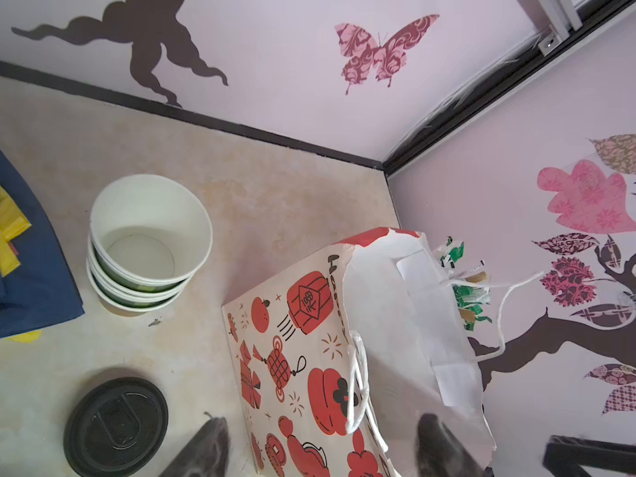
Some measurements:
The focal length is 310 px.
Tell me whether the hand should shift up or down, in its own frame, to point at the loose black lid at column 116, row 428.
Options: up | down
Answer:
down
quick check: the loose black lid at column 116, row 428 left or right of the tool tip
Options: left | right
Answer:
left
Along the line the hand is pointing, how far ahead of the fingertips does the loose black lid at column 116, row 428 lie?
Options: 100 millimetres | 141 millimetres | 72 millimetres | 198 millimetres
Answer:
141 millimetres
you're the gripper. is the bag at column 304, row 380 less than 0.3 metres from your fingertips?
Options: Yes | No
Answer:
Yes
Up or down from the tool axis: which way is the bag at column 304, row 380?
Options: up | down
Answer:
down
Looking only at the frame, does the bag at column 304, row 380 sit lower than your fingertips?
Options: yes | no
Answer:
no
